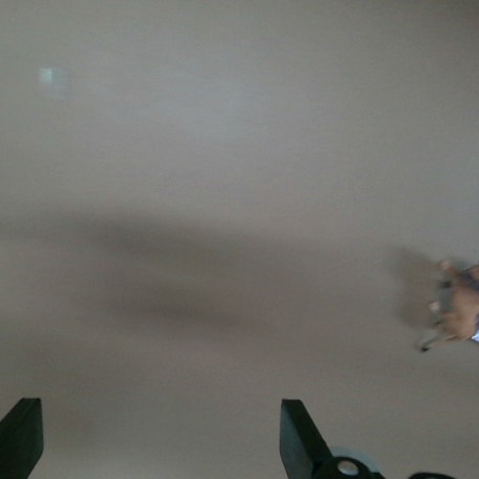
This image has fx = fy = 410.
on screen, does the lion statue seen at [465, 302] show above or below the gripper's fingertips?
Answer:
above
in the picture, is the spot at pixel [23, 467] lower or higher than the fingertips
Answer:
lower
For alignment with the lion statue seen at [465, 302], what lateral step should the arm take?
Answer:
29.9 cm right
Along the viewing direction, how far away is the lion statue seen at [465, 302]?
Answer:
41.6 cm
